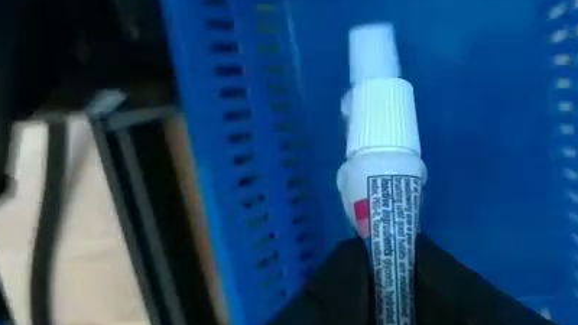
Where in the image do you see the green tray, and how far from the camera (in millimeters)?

I'd need a view that shows the green tray, and this one doesn't.

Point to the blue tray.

(570, 77)

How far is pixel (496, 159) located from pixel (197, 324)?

A string stretched from pixel (496, 159) to pixel (197, 324) would measure 142 mm.

